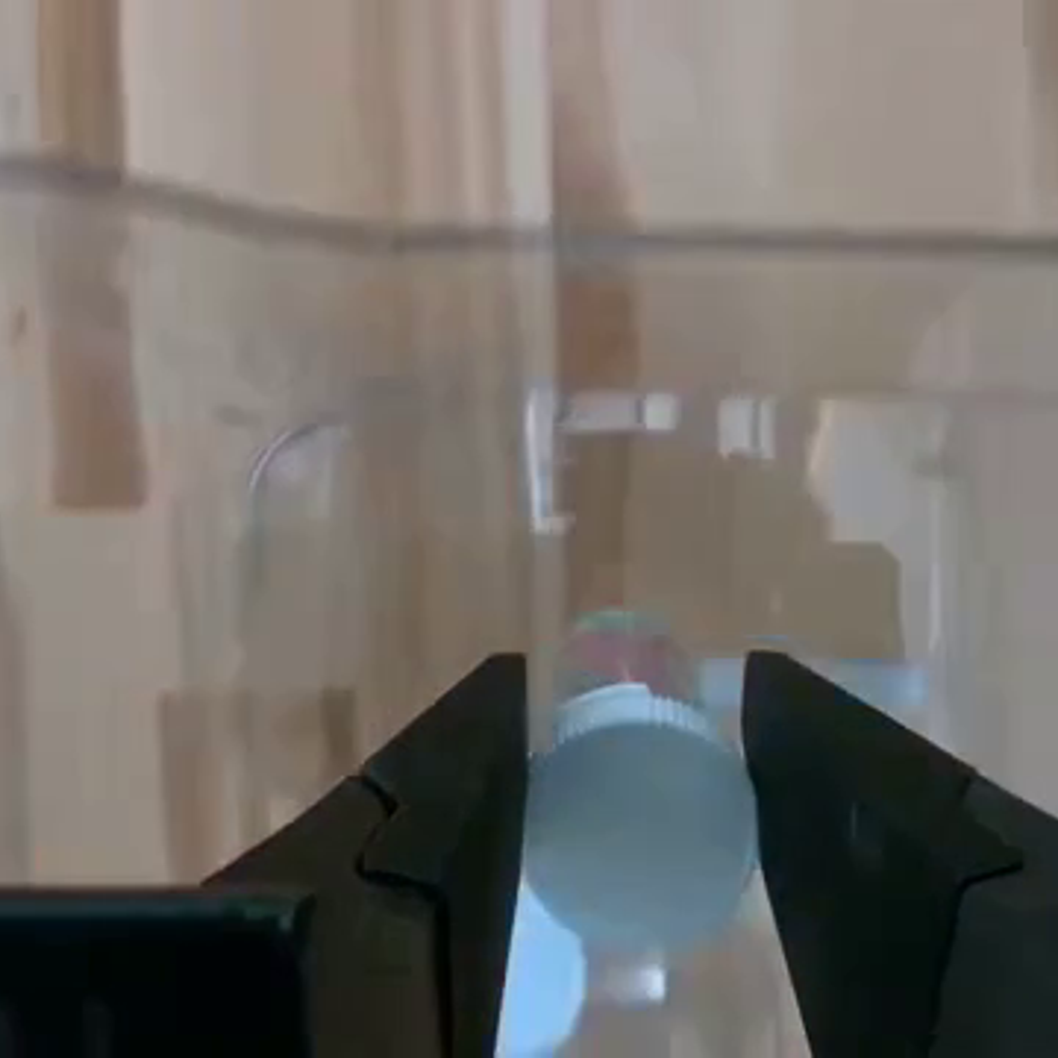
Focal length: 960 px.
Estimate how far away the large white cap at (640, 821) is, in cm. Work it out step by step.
Real span ≈ 2.6 cm
Edges: (634, 949), (648, 687)
Span in the image = √((648 - 634)² + (949 - 687)²) = 262 px
Distance from the camera = focal length · real span / span in the image = 960 · 2.6 / 262 = 9.5 cm
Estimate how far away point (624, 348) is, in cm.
18.8
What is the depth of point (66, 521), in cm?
19.6
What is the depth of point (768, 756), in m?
0.091
